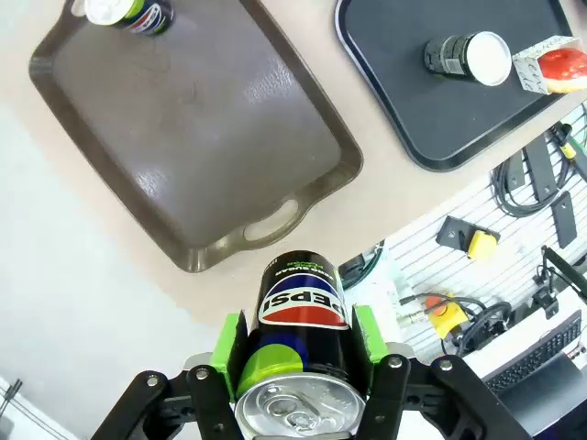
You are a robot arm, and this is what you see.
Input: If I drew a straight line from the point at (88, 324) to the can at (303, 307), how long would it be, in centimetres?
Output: I get 59.2 centimetres.
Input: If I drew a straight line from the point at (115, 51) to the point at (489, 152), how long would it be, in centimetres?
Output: I get 50.6 centimetres.
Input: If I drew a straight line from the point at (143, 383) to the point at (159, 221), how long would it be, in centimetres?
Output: I get 36.0 centimetres.
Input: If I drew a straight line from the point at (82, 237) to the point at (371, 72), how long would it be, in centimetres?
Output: I get 47.3 centimetres.
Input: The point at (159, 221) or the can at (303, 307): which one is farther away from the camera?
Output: The point at (159, 221), by depth.
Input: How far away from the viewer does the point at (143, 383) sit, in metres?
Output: 0.100 metres.
